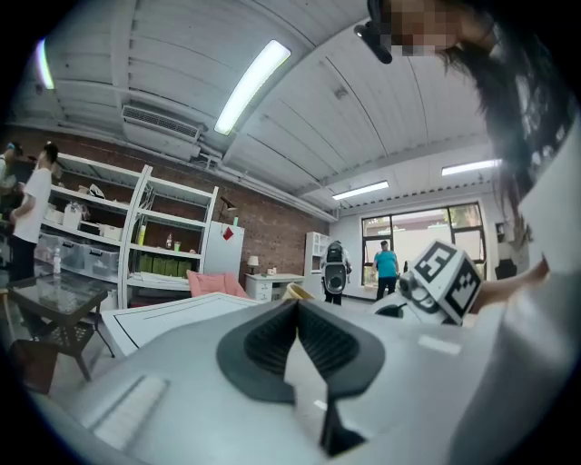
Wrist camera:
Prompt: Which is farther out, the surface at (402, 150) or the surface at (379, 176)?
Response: the surface at (379, 176)

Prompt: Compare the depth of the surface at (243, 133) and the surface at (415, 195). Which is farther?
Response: the surface at (415, 195)

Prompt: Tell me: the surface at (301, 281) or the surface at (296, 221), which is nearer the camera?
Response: the surface at (301, 281)

